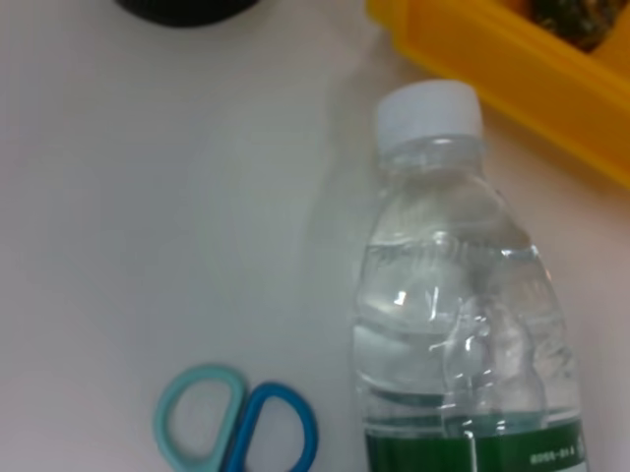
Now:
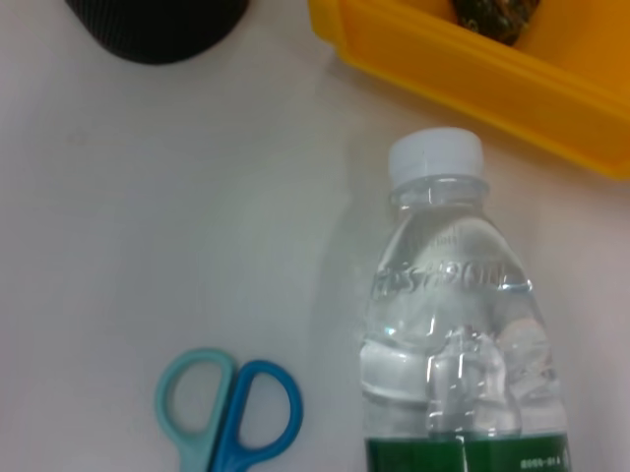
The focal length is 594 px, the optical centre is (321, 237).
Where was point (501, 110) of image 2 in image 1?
[580, 133]
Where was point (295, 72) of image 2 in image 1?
[334, 53]
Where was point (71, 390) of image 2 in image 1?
[58, 397]
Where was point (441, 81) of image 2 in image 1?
[514, 91]
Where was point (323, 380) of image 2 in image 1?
[342, 409]
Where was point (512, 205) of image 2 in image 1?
[566, 232]
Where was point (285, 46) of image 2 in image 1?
[325, 21]
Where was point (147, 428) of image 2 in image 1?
[142, 447]
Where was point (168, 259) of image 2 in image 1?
[177, 257]
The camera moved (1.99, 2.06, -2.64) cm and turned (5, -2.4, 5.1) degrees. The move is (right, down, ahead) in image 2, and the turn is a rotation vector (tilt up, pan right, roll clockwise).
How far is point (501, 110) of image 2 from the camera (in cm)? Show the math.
Match in image 1: (580, 133)
Lens distortion: small
With the camera's turn undone = (580, 133) rotated by (-5, 2.4, -5.1) degrees = (598, 160)
Parallax in x = 598 - 501 = 97 px
Pixels from centre = 598 - 321 = 277 px
Depth = (focal length * move right - pixels from centre * move ahead) / parallax = (594 * 1.99 - 277 * (-2.64)) / 97 = (1182.06 - (-731.28)) / 97 = 1913.34 / 97 = 19.7 cm
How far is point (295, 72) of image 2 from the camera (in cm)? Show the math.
Match in image 1: (334, 53)
Lens distortion: small
With the camera's turn undone = (334, 53) rotated by (-5, 2.4, -5.1) degrees = (345, 107)
Parallax in x = 345 - 295 = 50 px
Pixels from centre = 345 - 321 = 24 px
Depth = (focal length * move right - pixels from centre * move ahead) / parallax = (594 * 1.99 - 24 * (-2.64)) / 50 = (1182.06 - (-63.36)) / 50 = 1245.42 / 50 = 24.9 cm
